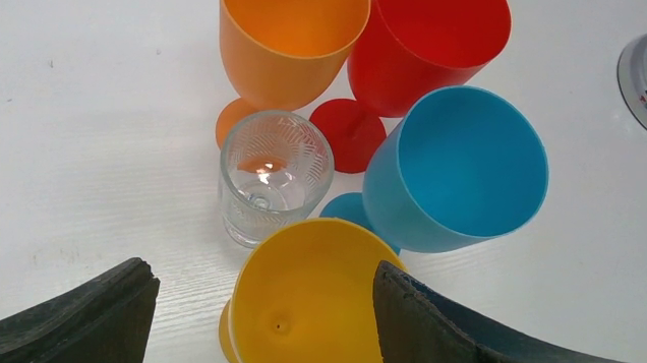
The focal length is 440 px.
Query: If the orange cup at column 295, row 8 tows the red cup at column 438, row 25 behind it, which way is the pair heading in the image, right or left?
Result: left
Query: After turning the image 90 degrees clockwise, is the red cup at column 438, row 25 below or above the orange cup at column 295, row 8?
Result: below
